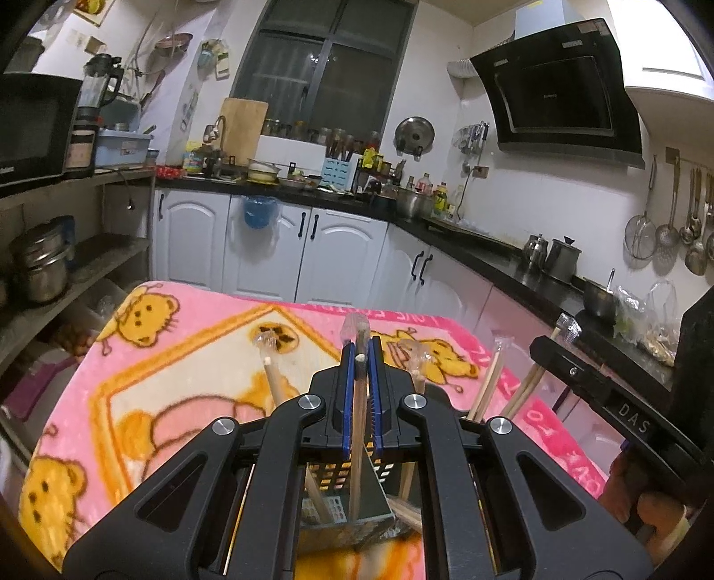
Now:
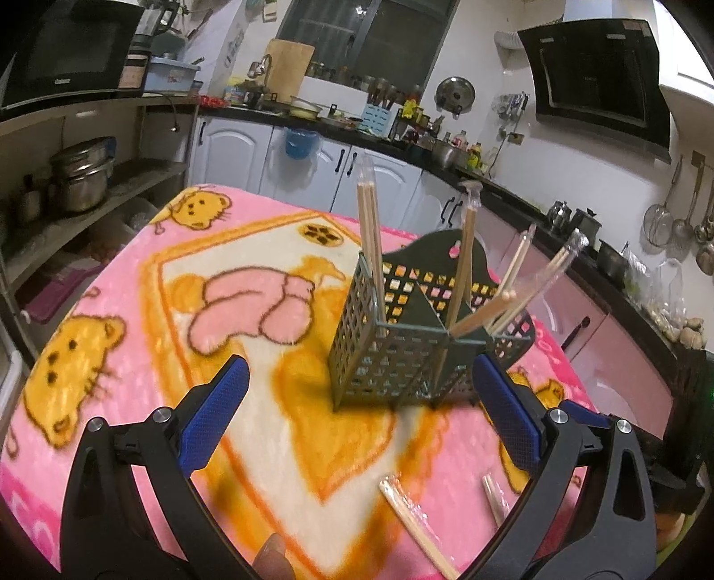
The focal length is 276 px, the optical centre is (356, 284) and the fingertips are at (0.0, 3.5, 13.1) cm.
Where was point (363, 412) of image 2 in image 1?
[323, 558]
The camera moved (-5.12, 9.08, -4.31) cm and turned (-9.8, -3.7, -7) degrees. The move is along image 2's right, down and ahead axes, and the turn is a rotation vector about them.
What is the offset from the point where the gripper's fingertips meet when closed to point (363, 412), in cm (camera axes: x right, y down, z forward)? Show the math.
In image 1: (323, 558)
Lens distortion: too large to triangulate
Estimated depth ≈ 23.4 cm
Right of the camera ≈ 0.6 cm
Down from the camera ≈ 11.7 cm
Offset = (right, down, depth) − fingertips = (0.6, 11.7, 23.4) − (0.0, 3.5, 13.1) = (0.6, 8.2, 10.3) cm
Is that point where the fingertips would close? no
